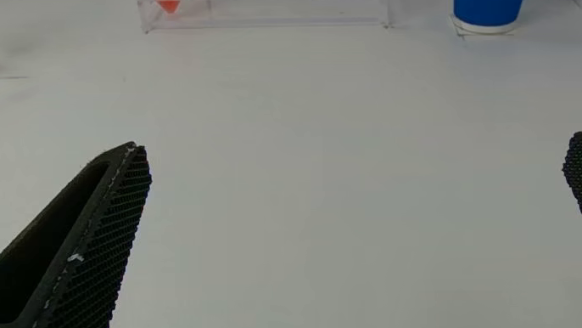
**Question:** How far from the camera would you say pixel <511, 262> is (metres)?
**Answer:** About 0.285m

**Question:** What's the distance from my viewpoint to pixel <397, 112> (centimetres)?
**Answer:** About 40.6cm

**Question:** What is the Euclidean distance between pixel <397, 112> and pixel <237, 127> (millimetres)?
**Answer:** About 117mm

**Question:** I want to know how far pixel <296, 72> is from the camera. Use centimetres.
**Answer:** About 46.2cm

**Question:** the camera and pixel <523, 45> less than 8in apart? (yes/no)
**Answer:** No

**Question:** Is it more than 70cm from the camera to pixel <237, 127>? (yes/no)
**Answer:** No

